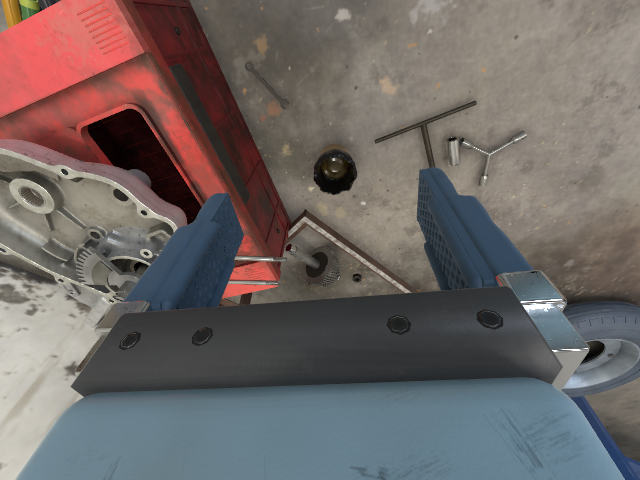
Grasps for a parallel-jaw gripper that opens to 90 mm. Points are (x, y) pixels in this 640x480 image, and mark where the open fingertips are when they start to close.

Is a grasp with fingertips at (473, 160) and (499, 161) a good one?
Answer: Yes

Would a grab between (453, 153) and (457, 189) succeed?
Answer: No

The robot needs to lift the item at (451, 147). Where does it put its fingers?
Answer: [[452, 169], [475, 133]]

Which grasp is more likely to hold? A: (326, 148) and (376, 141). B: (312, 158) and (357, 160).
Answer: B

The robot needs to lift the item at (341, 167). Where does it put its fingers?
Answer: [[311, 161], [357, 159]]

